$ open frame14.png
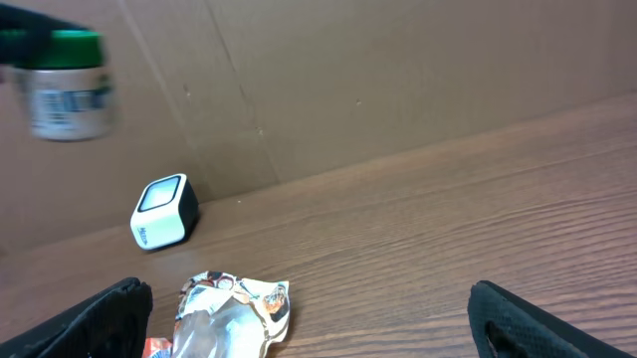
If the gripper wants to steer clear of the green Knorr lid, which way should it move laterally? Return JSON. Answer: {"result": "right"}
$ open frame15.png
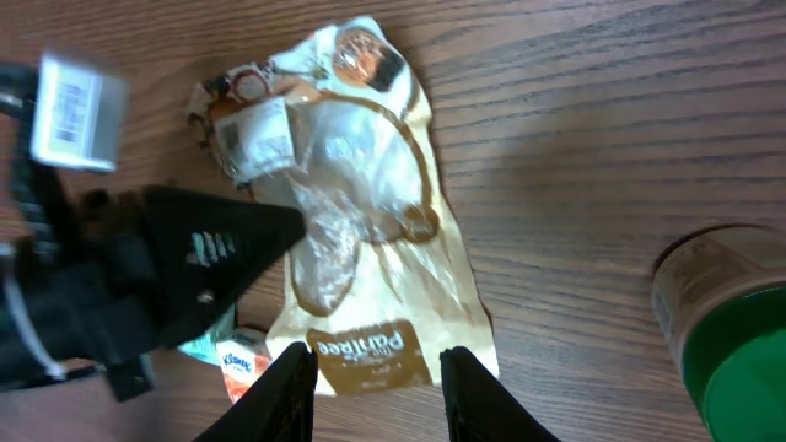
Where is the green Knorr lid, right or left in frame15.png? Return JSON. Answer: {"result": "right"}
